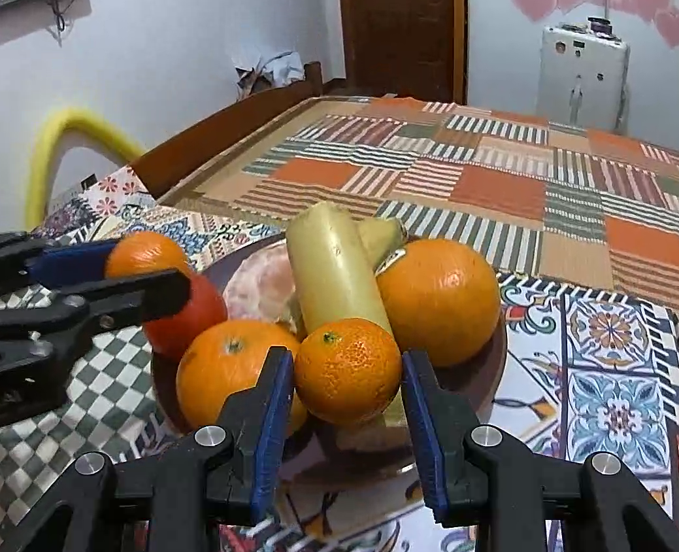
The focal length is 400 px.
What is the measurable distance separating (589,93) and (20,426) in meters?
1.80

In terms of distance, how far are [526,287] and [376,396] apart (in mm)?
193

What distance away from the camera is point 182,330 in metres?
0.19

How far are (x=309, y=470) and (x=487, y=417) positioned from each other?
0.10 m

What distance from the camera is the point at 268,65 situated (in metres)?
1.72

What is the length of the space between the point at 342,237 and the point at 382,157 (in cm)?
75.0

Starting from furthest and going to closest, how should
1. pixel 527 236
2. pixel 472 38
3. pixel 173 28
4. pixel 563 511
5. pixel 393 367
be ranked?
pixel 472 38 → pixel 173 28 → pixel 527 236 → pixel 393 367 → pixel 563 511

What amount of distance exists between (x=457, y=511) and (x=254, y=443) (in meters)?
0.04

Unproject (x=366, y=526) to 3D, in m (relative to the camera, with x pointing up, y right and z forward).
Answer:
(-0.108, 0.012, 0.151)

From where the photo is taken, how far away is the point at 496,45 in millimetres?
1643

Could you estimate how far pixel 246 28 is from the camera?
5.729 feet

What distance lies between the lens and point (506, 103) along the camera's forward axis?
180.1 cm

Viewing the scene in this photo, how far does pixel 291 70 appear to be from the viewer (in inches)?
70.98

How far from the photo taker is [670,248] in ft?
1.82

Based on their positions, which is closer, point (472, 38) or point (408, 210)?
point (408, 210)

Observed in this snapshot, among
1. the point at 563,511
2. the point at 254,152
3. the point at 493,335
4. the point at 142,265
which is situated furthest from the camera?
the point at 254,152

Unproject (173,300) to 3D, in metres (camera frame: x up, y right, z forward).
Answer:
(-0.010, -0.063, 0.144)

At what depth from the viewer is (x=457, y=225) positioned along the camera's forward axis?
0.65 m

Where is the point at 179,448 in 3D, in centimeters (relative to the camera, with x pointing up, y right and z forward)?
(-3.5, -3.2, 7.2)

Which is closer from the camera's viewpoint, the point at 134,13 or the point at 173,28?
the point at 134,13

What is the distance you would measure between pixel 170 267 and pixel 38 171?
4.254 ft

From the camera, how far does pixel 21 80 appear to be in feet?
2.78
